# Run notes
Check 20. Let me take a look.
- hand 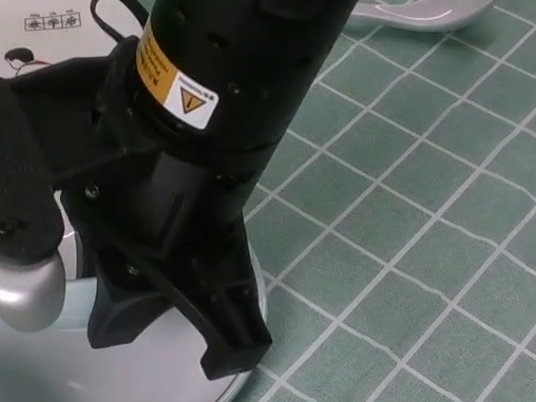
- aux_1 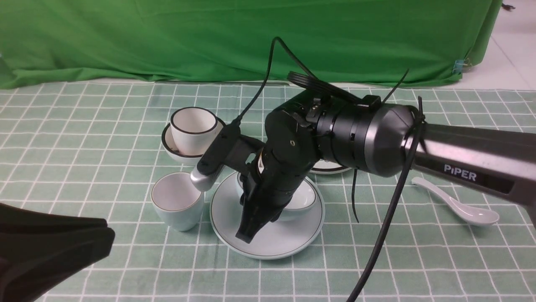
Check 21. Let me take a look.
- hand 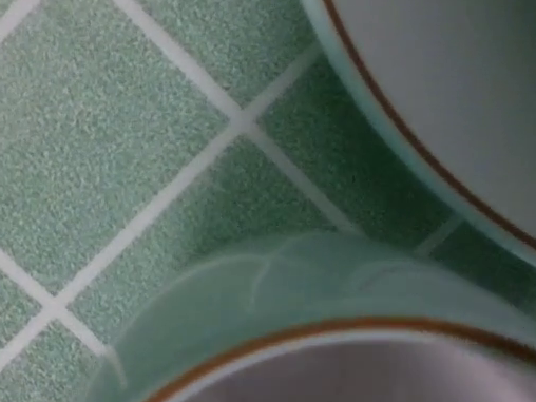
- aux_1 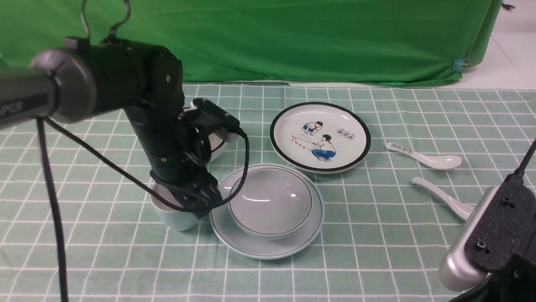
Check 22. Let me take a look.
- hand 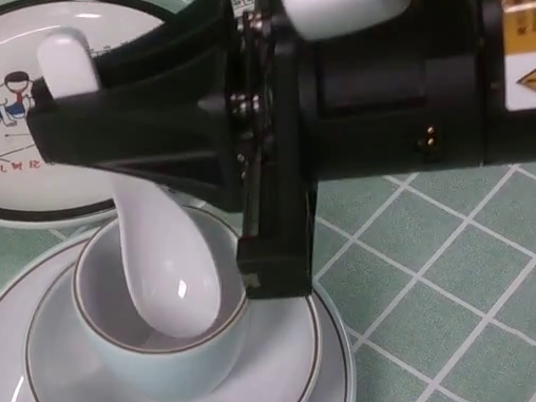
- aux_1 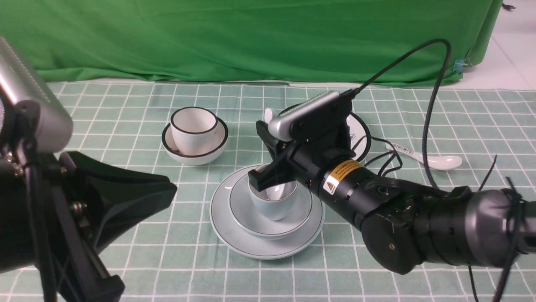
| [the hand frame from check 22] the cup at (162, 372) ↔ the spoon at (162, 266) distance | 4.2 cm. |
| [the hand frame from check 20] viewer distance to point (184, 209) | 33.1 cm. |
